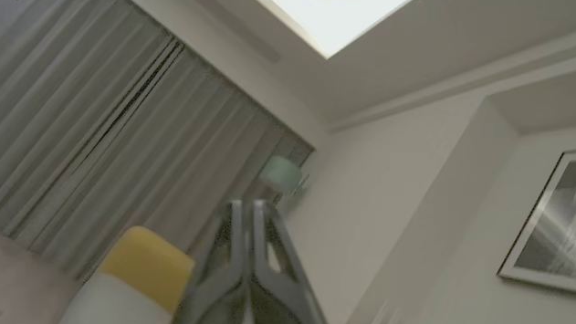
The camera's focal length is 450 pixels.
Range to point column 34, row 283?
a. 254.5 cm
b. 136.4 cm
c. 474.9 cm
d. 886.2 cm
a.
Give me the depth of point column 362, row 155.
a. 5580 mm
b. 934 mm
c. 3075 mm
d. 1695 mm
c.
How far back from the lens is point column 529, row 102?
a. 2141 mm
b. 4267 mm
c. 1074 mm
a.
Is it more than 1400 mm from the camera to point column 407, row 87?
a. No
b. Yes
b.
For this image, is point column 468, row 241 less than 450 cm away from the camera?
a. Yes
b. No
a.
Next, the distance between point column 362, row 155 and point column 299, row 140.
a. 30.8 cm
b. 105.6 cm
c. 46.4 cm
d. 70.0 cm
b.
